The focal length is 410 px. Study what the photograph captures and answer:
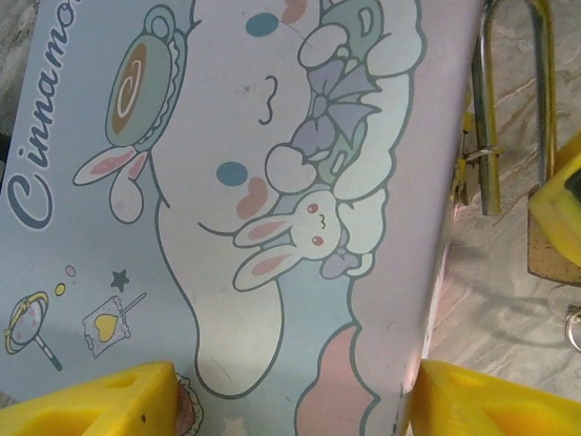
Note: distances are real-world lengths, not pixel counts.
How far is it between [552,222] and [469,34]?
43 mm

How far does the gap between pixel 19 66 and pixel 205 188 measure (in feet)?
0.778

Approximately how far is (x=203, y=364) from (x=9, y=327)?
0.066 meters

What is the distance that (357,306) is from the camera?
3.09 inches

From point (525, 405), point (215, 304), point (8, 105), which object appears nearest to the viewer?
point (525, 405)

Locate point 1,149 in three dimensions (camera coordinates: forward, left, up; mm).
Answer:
(207, 147, 35)

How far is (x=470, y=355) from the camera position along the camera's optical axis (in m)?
0.135

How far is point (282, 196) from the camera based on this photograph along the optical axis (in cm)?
8.7

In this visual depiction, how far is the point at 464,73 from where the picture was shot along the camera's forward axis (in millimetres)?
78

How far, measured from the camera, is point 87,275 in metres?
0.105

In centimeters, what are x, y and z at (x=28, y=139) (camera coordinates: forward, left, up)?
(12.1, 7.8, 2.3)

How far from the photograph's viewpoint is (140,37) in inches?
4.19

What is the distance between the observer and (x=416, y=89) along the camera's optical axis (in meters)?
0.079

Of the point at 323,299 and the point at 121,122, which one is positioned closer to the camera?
the point at 323,299

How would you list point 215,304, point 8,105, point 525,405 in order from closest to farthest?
1. point 525,405
2. point 215,304
3. point 8,105

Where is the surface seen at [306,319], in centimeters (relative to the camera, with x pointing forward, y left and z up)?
(8.2, -0.3, -2.0)

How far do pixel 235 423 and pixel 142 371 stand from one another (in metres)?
0.022

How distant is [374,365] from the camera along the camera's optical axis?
0.077 m

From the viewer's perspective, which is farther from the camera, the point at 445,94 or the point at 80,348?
the point at 80,348

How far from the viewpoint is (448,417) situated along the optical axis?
7.0 cm

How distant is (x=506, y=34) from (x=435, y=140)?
0.311 feet

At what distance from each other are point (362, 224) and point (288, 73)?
3.7cm

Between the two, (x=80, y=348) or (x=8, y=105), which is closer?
(x=80, y=348)
